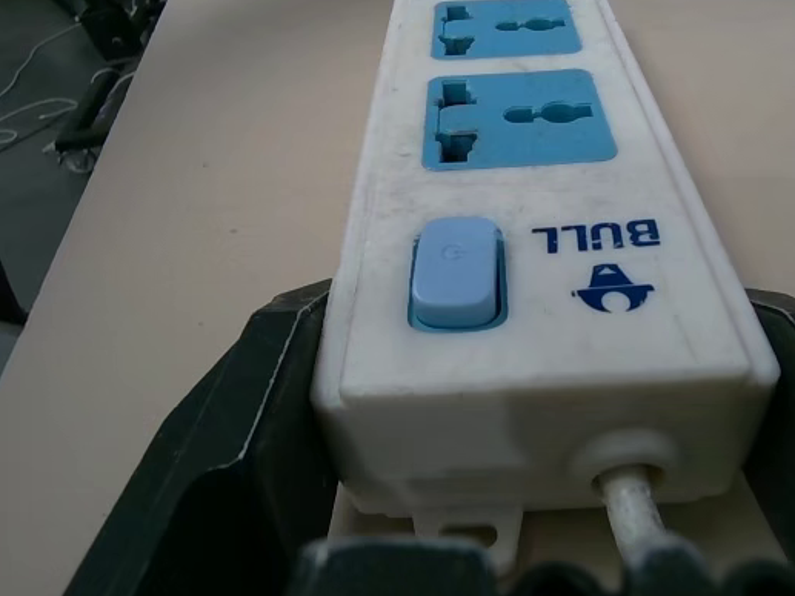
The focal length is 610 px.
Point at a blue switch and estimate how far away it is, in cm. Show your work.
Location: (454, 271)
Opposite edges: (414, 271), (499, 273)
Span in pixels = sqrt((499 - 414)^2 + (273 - 271)^2) = 85 px
Actual span: about 1.1 cm
Depth = focal length * actual span / span in pixels = 610 * 1.1 / 85 = 7.9 cm
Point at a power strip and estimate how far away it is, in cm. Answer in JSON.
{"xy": [540, 329], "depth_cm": 7.4}
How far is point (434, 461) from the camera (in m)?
0.08
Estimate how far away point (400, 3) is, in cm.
15.5
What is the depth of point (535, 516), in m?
0.09
